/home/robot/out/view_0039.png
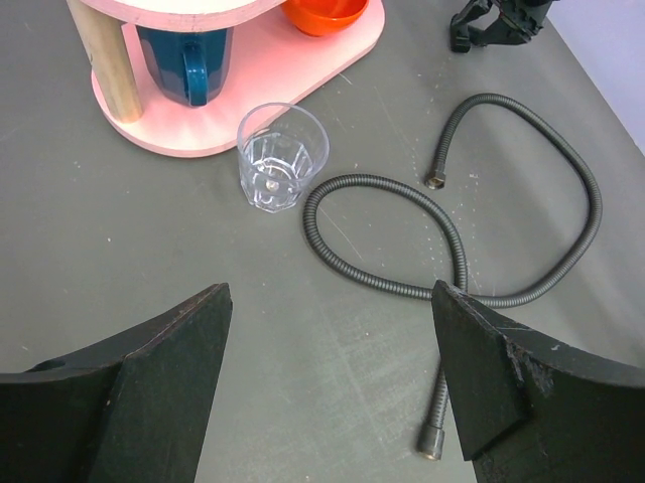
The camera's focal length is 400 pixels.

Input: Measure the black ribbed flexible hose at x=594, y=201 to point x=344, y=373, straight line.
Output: ~0.43 m
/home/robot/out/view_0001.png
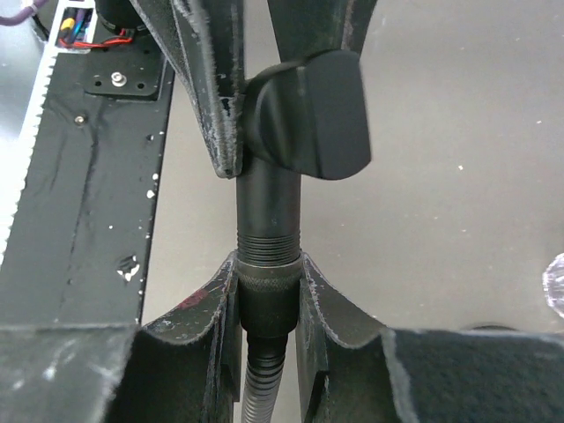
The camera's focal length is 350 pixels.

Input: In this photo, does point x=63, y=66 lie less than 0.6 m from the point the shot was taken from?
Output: Yes
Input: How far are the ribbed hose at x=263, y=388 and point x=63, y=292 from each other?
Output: ~0.23 m
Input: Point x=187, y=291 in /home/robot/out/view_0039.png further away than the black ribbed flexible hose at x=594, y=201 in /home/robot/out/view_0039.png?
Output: No
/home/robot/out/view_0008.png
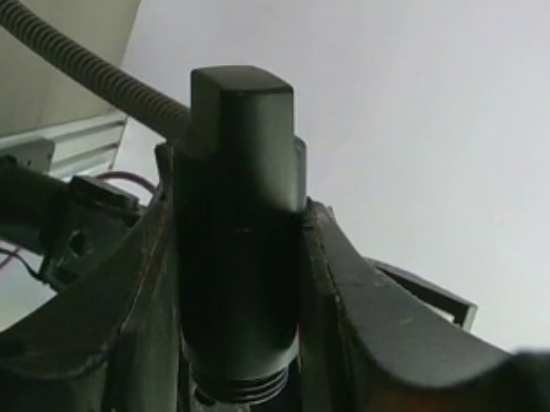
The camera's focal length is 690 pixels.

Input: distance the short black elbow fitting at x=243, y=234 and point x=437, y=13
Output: ~0.69 m
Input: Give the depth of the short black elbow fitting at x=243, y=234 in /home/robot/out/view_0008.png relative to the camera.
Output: ~0.13 m
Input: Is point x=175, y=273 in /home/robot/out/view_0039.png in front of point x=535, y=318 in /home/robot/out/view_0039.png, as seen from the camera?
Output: Yes
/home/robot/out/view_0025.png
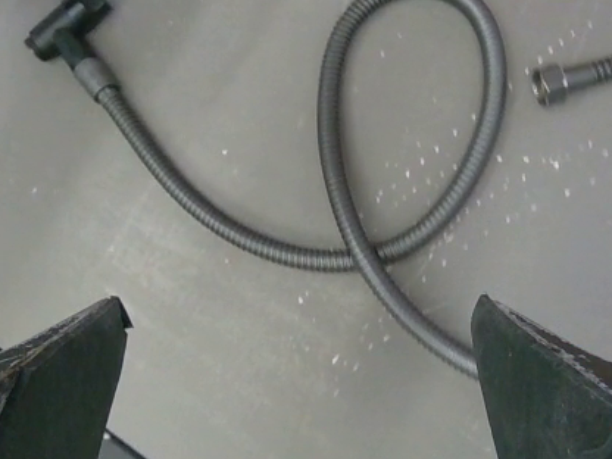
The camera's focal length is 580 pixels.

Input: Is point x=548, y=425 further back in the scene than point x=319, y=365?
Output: No
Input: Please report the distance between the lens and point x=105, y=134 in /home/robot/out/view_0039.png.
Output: ~0.41 m
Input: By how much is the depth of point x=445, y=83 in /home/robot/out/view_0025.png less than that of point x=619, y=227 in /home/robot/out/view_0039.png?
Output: 0.18 m
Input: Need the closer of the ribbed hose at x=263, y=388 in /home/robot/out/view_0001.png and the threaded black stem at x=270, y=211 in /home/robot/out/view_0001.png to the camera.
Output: The threaded black stem
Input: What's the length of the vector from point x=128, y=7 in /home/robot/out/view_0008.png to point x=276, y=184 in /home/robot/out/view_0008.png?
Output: ~0.65 m
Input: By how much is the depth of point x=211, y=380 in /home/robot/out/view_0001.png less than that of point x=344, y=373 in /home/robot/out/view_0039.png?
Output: 0.32 m
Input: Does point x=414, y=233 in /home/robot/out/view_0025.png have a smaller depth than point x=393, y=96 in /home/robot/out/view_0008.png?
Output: Yes
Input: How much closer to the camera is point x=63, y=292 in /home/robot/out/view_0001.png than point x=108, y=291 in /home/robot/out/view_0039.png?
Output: 0.08 m
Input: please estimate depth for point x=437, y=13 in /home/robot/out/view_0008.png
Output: ~0.76 m
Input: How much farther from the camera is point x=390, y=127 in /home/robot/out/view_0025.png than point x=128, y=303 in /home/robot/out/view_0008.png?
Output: 0.28 m
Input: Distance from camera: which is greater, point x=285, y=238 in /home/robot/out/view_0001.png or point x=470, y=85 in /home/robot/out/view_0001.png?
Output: Point x=470, y=85 in /home/robot/out/view_0001.png
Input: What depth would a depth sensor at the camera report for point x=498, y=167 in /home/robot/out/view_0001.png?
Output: ~0.34 m
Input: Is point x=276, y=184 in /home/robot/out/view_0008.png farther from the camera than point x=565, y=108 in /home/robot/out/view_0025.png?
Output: No
